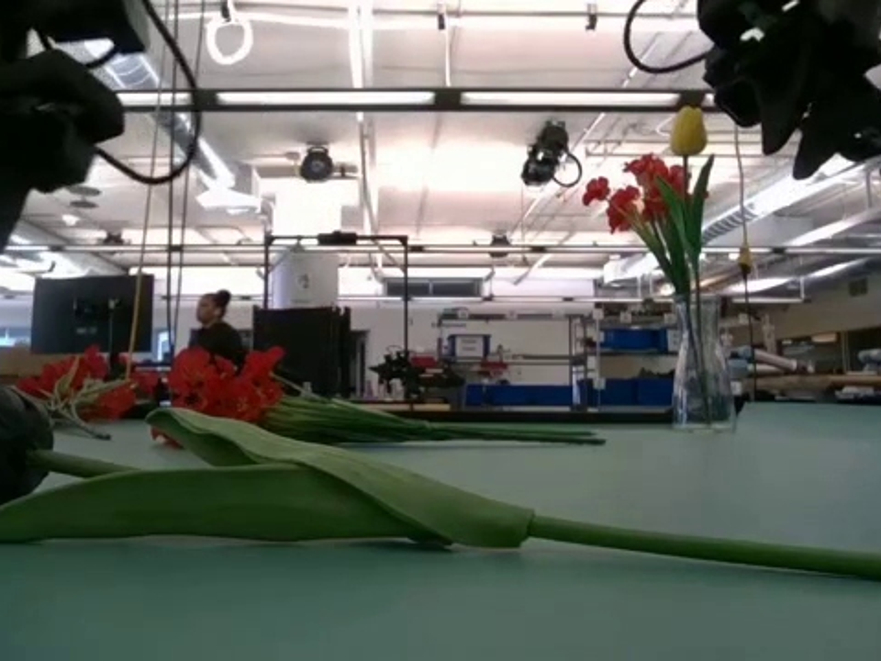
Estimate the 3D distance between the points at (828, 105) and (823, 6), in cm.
6.9
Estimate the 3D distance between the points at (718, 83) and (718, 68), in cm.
1.3
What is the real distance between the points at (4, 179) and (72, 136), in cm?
8.9
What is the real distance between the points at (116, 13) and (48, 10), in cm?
4.1
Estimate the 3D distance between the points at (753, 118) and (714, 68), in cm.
5.6
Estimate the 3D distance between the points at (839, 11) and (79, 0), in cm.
50.7
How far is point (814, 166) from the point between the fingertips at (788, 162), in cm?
1.7
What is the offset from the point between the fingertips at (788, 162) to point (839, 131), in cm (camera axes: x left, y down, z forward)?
-3.5, -2.1, -0.1
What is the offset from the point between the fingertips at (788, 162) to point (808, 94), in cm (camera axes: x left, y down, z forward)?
-0.3, -4.1, -1.5
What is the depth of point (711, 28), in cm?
43.2
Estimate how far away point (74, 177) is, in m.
0.440
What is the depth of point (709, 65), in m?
0.484
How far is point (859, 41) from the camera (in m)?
0.413
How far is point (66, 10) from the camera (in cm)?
38.5
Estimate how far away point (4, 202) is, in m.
0.352
